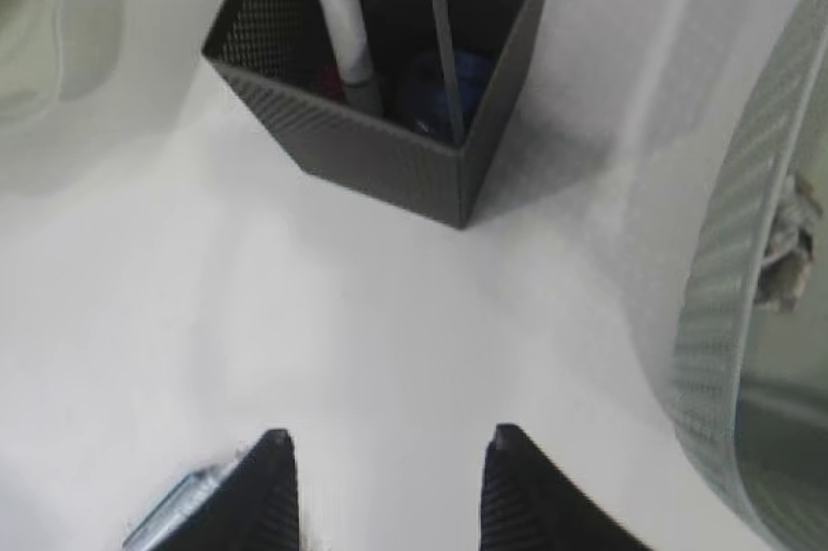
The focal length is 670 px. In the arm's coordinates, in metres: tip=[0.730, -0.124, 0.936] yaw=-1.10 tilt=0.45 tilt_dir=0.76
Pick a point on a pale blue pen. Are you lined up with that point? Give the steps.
Pale blue pen: pixel (175, 507)
Spot straight below the gripper: (426, 370)
Offset right in the picture ≈ -0.096 m
Offset up in the picture ≈ -0.052 m
Picture right, in the arm's axes = (cos(yaw), sin(yaw)) = (cos(-1.10), sin(-1.10)) = (0.454, -0.891)
Picture up, in the arm's axes = (-sin(yaw), cos(yaw)) = (0.891, 0.454)
Move = offset right × picture right + offset up × picture up = -0.096 × (0.454, -0.891) + (-0.052) × (0.891, 0.454) = (-0.090, 0.062) m
Goal = tip + move = (0.730, -0.124) + (-0.090, 0.062) = (0.640, -0.062) m
Distance to move = √((-0.090)² + 0.062²) = 0.109 m
Lined up (within 0.02 m)? 0.109 ≥ 0.02, so no
